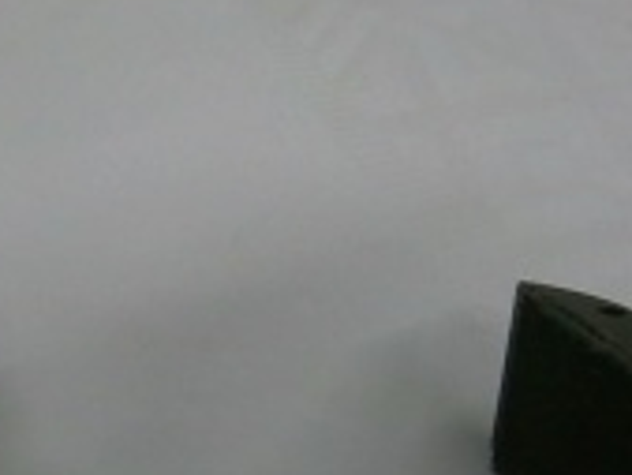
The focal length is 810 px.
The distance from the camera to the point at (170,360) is 109 millimeters.
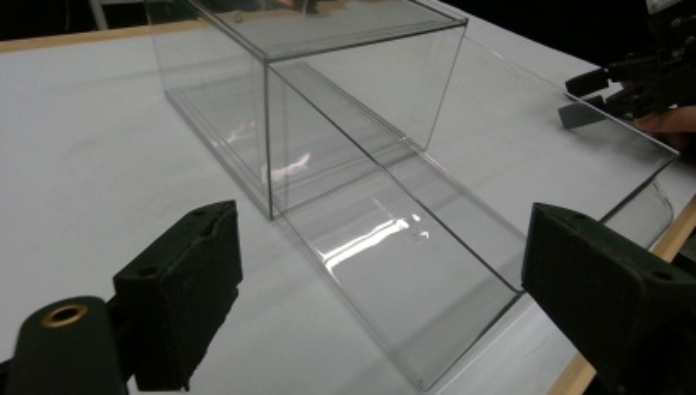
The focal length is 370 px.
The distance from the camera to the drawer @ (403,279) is 229 millimeters.
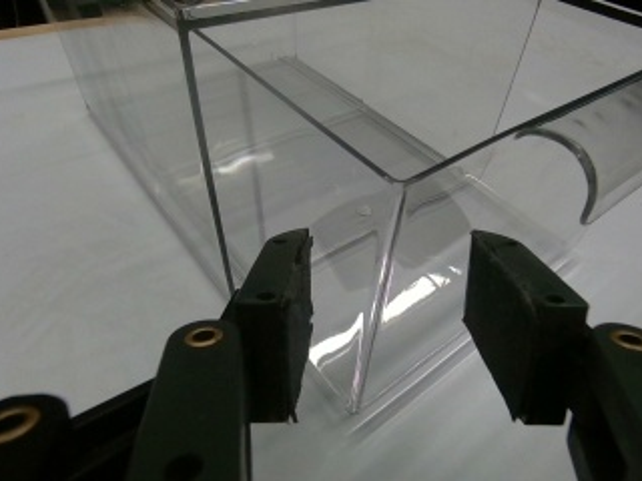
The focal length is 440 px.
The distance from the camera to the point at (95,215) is 216 millimeters.
